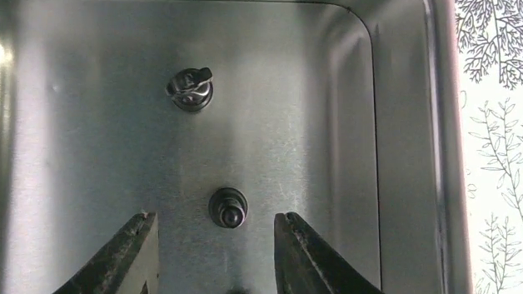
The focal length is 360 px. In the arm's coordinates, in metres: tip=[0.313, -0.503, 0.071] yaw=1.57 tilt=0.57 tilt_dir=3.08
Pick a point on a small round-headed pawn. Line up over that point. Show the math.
Small round-headed pawn: pixel (228, 207)
Where the gripper would land: (211, 203)
Offset right in the image: about 0.006 m
Offset up in the image: about -0.001 m
Image right, in the arm's axes = (cos(yaw), sin(yaw)) = (cos(1.57), sin(1.57)) = (0.001, 1.000)
Image up, in the arm's axes = (-sin(yaw), cos(yaw)) = (-1.000, 0.001)
Move = offset right * image right + offset up * image up = 0.006 * (0.001, 1.000) + (-0.001) * (-1.000, 0.001) = (0.001, 0.006) m
New position = tip + move = (0.313, -0.503) + (0.001, 0.006) = (0.314, -0.497) m
Length of the move = sqrt(0.001^2 + 0.006^2) = 0.006 m
Lined up before the move (within 0.02 m)? 0.006 < 0.02, so yes
